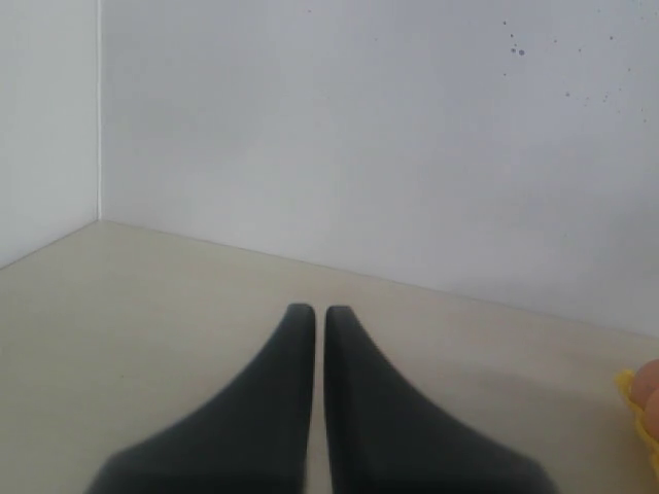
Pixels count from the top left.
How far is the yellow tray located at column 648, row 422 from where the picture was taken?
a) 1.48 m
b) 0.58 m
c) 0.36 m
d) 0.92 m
c) 0.36 m
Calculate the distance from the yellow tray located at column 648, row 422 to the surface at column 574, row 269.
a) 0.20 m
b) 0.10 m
a) 0.20 m
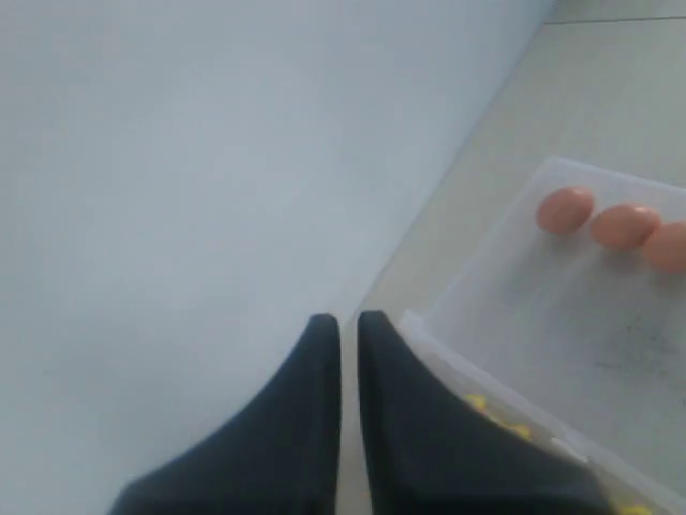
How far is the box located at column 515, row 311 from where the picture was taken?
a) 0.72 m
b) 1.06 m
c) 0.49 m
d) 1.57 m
c) 0.49 m
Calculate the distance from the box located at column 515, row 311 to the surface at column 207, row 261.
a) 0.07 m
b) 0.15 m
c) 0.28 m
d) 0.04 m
c) 0.28 m
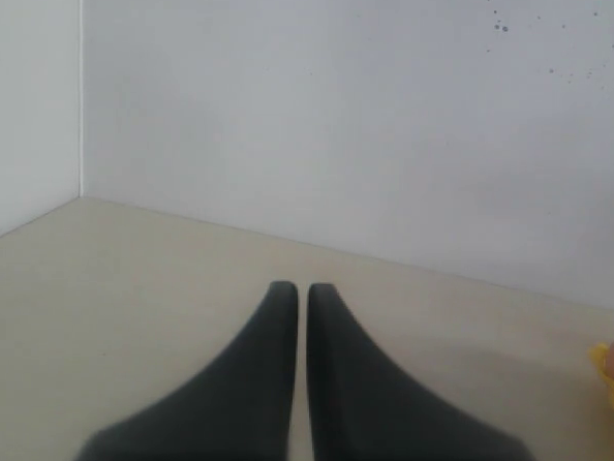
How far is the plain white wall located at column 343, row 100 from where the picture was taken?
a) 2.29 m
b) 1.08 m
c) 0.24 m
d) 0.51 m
d) 0.51 m
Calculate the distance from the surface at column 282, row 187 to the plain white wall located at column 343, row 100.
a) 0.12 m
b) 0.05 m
a) 0.12 m
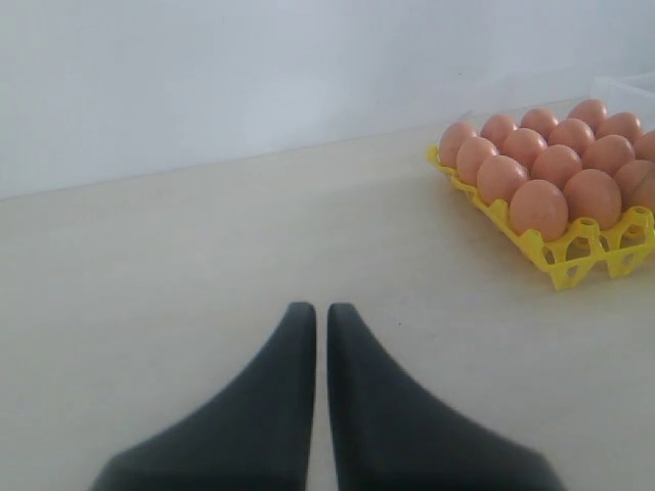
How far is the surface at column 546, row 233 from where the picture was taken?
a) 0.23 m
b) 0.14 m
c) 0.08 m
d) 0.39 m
d) 0.39 m
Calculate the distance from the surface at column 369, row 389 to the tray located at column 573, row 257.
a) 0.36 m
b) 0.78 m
a) 0.36 m
